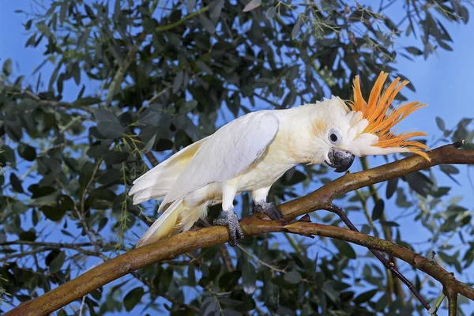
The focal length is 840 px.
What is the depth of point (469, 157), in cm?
103.0
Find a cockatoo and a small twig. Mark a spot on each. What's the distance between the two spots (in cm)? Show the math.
Cockatoo: at (271, 155), depth ~ 112.5 cm
Small twig: at (381, 257), depth ~ 98.4 cm
Difference across the image ~ 17.2 cm
Depth difference = 112.5 - 98.4 = 14.1 cm
Total distance = sqrt(difference across the image**2 + depth difference**2) = sqrt(17.2**2 + 14.1**2) = 22.2 cm
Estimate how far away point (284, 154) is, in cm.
112.1
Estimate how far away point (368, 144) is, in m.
1.031
